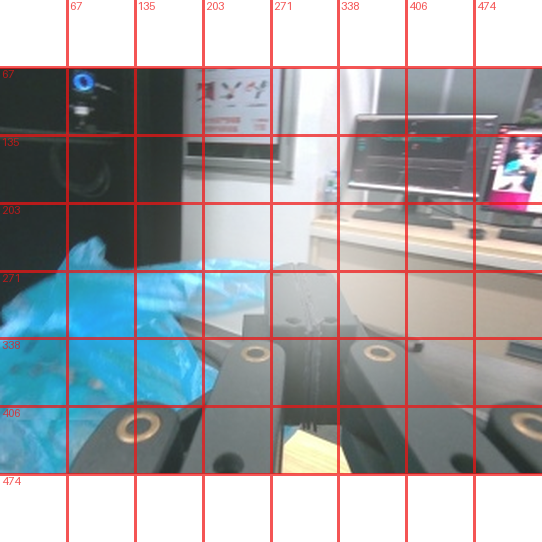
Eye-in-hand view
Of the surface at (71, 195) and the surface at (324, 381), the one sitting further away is the surface at (71, 195).
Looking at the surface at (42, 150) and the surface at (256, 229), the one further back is the surface at (256, 229).
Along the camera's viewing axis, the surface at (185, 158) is 1.81 m out.
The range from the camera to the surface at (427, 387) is 0.06 m.
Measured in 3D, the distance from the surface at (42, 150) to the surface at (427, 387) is 1.65 m.
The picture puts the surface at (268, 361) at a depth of 0.07 m.
